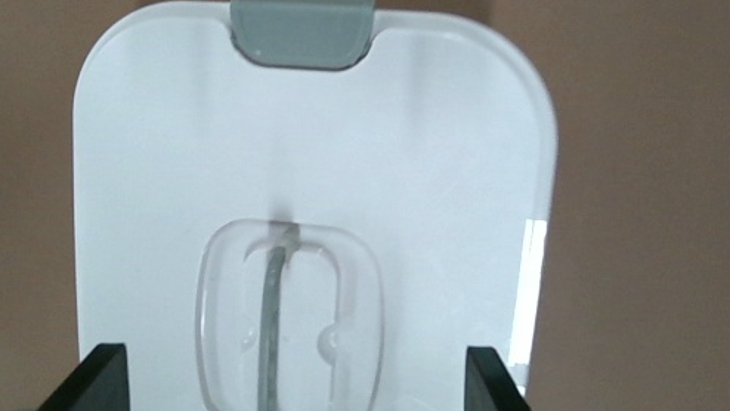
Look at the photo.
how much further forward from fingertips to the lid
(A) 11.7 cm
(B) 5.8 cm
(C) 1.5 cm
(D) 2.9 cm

A

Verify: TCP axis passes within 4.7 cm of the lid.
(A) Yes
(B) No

A

